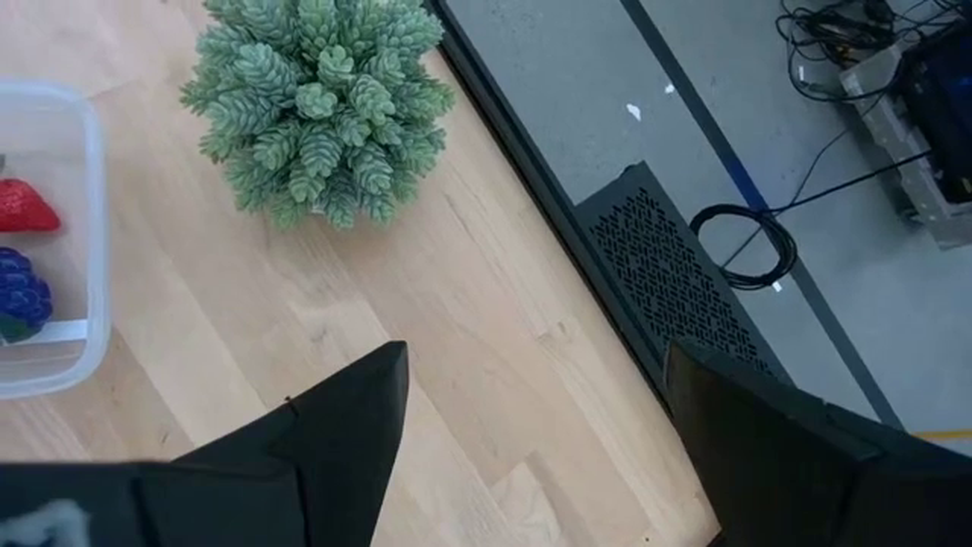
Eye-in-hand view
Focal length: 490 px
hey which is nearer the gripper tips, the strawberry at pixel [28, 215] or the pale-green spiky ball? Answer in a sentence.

Relative to the fingertips, the closer of the strawberry at pixel [28, 215] and the pale-green spiky ball is the pale-green spiky ball.

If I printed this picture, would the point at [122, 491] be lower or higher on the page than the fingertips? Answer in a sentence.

The point at [122, 491] is lower in the picture.

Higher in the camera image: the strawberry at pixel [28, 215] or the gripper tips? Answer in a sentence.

In the camera image, the strawberry at pixel [28, 215] appears higher than the gripper tips.

